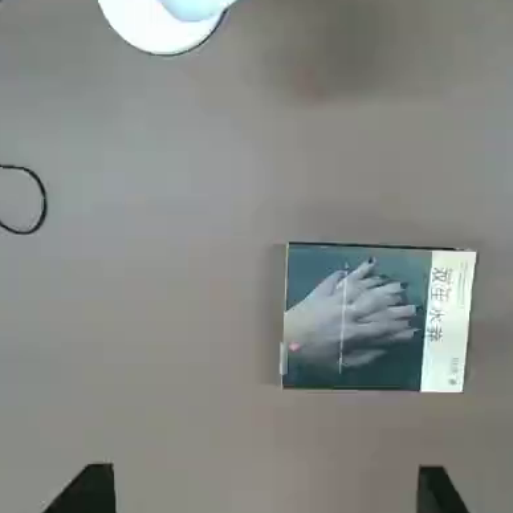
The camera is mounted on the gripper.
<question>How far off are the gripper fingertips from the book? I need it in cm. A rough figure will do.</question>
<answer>44 cm.</answer>
